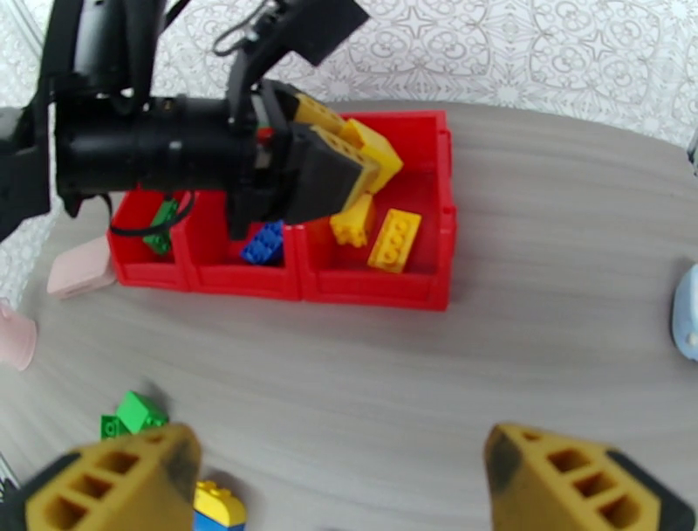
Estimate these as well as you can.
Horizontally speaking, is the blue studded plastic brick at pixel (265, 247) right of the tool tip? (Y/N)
N
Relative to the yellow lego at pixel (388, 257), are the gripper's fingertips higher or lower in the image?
lower
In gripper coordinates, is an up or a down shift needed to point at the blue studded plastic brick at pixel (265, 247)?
down
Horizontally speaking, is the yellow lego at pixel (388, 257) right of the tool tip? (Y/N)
Y
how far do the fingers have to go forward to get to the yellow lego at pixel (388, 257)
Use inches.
9.1 inches
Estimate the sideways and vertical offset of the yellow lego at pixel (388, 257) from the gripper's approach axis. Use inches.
right by 1.4 inches, down by 2.1 inches
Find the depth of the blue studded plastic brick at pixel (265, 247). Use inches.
13.7 inches
